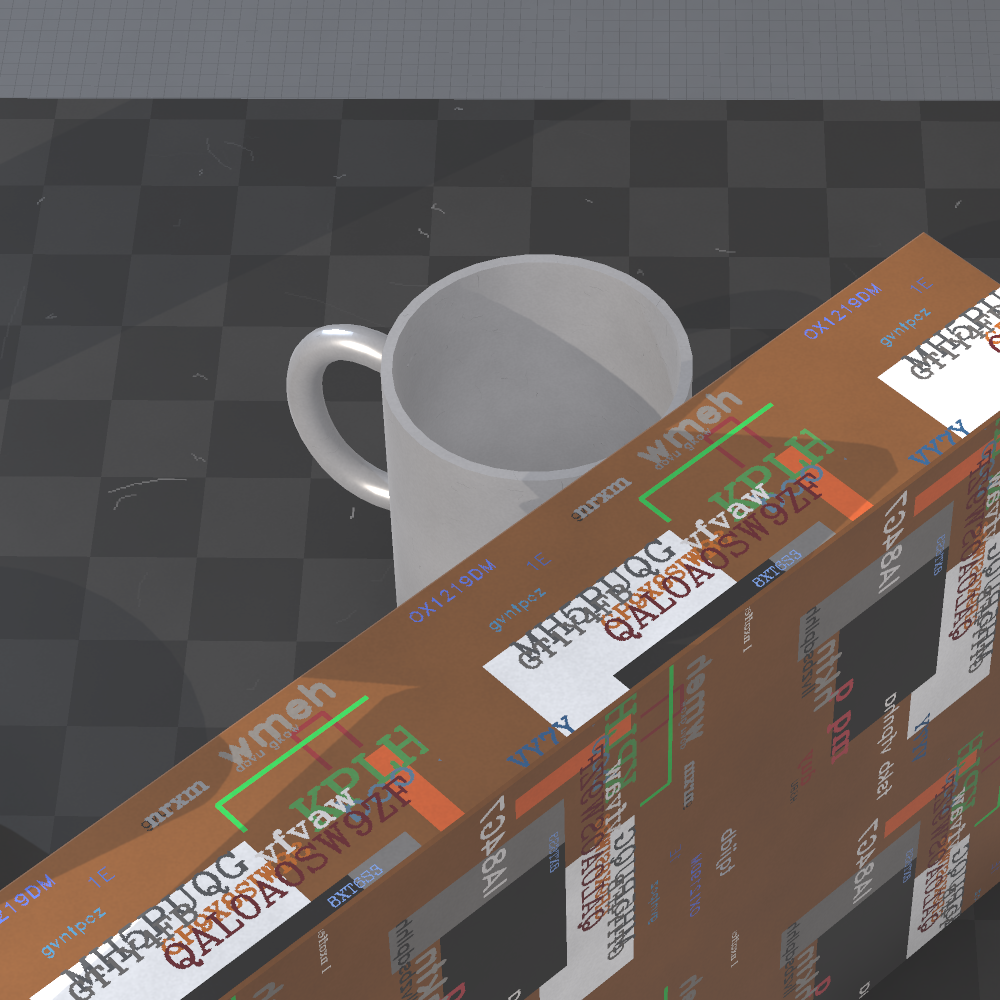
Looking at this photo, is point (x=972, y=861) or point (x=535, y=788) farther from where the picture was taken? point (x=972, y=861)
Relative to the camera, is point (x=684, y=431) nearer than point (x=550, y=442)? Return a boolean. true
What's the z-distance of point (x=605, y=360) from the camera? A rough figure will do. 40 inches
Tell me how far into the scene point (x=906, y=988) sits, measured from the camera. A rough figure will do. 37 inches
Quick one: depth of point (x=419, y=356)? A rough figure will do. 39 inches
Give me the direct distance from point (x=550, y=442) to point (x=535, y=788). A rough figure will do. 12 inches
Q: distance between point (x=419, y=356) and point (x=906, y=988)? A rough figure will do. 8 inches
